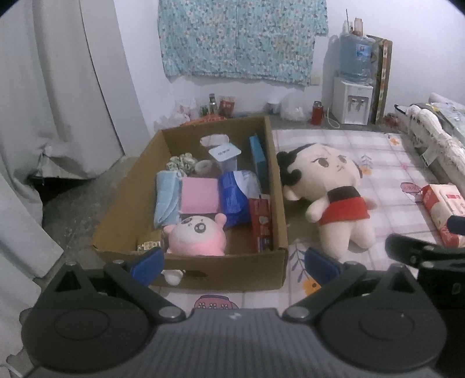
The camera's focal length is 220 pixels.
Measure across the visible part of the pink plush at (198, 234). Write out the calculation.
Actual span: about 9.4 cm
Edge pixels: (168, 235), (225, 234)
Apparent span = sqrt((225 - 168)^2 + (235 - 234)^2) = 57 px
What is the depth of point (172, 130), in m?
0.542
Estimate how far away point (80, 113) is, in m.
1.035
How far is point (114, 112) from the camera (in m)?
1.249
